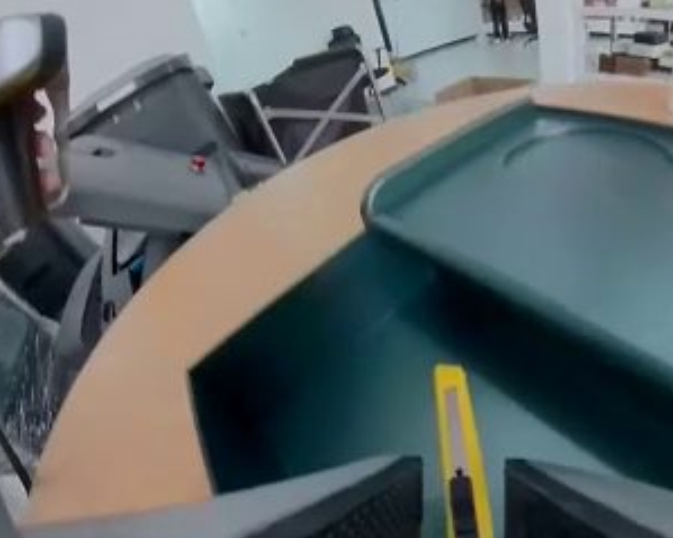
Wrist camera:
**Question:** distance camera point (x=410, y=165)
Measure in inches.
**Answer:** Close to 6.4 inches.

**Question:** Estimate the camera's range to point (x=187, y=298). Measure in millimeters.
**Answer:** The depth is 343 millimeters.

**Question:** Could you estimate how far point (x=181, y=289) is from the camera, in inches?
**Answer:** Roughly 14.4 inches from the viewpoint.

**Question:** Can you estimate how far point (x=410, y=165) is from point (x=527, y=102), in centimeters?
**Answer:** Around 9.6 centimeters, point to point.

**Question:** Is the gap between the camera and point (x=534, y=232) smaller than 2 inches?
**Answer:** no

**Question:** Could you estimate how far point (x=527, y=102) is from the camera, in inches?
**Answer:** 7.0 inches from the camera.

